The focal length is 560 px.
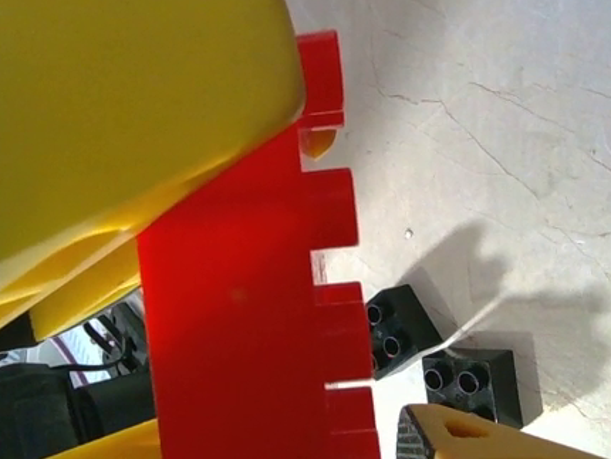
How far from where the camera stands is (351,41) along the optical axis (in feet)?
0.91

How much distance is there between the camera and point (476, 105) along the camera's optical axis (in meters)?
0.23

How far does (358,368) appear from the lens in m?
0.06

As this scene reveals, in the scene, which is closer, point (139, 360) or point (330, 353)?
point (330, 353)

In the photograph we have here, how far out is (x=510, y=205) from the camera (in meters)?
0.22

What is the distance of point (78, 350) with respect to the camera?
53.9 cm

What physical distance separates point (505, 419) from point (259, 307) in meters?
0.19

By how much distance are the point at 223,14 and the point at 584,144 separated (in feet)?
0.61

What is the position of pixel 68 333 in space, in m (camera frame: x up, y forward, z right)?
(-0.103, 0.550, -0.234)

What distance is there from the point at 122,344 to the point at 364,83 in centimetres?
31.5

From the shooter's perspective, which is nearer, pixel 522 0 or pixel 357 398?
pixel 357 398

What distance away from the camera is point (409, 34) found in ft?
0.83

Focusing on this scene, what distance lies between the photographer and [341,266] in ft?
0.96

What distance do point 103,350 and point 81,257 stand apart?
48.3cm

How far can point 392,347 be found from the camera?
24.8cm

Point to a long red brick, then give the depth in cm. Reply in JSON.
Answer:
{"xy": [232, 351], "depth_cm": 6.1}

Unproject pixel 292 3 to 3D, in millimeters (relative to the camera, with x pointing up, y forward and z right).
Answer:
(125, 306, -7)
